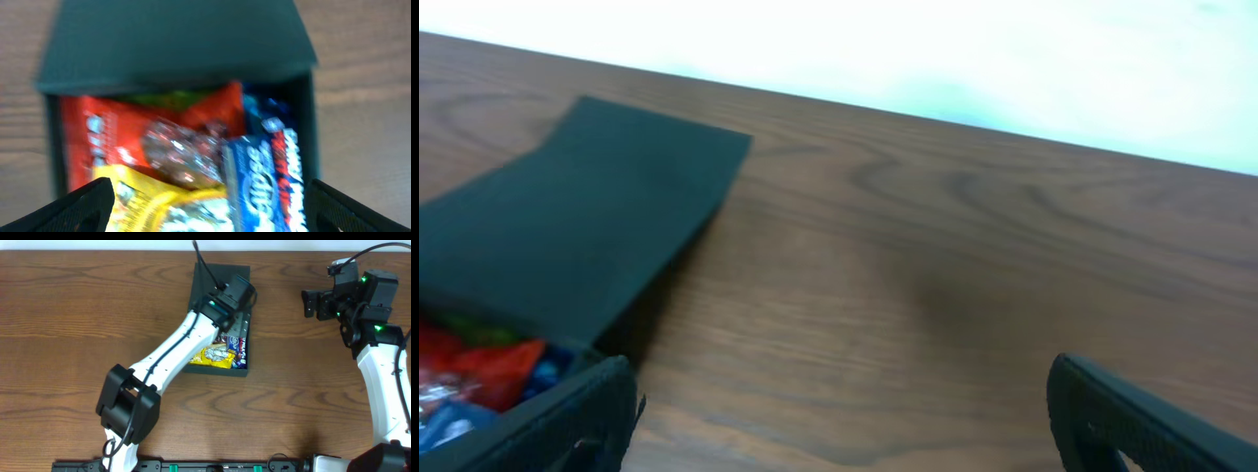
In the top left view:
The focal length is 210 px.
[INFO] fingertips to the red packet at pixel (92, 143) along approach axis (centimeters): 7.0
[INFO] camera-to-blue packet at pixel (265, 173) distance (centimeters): 15.8
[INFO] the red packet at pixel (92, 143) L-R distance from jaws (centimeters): left 9.2
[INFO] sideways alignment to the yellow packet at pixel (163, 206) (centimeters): left 3.4
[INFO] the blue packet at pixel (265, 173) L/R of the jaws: right
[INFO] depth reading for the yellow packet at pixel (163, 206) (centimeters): 16.3
